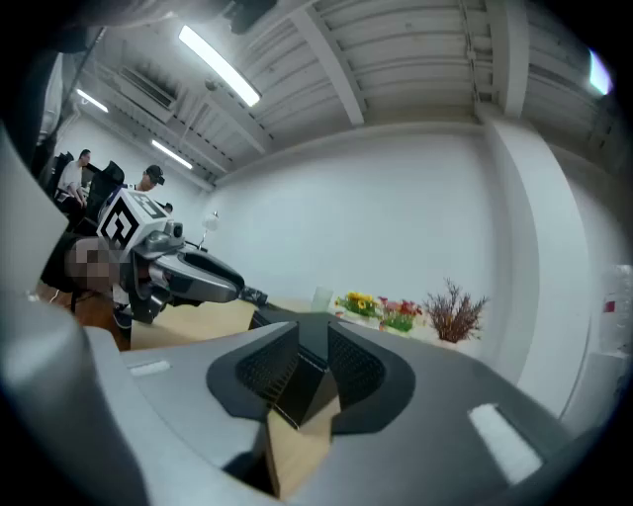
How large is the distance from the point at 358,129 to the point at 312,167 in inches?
26.53

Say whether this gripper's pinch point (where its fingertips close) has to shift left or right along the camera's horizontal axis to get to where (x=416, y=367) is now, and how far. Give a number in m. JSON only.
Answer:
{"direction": "right", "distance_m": 0.049}

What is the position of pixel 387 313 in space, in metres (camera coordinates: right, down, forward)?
(0.259, 0.231, 0.495)

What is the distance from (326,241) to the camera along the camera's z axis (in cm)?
123.8

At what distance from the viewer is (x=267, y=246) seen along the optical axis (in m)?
1.587

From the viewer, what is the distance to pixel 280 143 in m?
2.080

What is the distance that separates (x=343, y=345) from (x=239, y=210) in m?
2.480

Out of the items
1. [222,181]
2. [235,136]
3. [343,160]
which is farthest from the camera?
[222,181]

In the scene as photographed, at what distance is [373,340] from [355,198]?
1.284 metres

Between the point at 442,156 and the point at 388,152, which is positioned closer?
the point at 442,156

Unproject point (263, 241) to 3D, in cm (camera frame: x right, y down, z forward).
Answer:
(-60.2, -10.7, 164.3)

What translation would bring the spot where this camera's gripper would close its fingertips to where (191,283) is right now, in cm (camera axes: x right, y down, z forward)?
(-12.3, -1.9, 2.1)

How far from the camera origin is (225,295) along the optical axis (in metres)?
0.144

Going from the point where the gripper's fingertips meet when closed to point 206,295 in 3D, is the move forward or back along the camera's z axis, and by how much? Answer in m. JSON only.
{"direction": "forward", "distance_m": 0.028}

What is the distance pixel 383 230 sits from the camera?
3.353ft

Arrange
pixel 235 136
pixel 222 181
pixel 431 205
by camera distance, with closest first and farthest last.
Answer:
pixel 431 205
pixel 235 136
pixel 222 181

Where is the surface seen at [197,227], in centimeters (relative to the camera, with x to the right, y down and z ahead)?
(-281.5, -55.0, 296.6)

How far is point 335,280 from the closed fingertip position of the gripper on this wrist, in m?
1.024

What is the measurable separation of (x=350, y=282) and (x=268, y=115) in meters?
2.484

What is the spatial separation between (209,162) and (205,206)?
1.123m

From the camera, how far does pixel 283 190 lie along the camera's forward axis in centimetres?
173.7

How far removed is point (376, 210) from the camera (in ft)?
3.576

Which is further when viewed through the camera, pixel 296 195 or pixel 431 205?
pixel 296 195

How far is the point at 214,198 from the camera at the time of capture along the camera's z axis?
307.0 cm

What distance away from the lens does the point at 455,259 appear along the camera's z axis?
719mm

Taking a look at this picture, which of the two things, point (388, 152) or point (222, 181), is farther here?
point (222, 181)

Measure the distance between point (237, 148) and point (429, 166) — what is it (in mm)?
3070
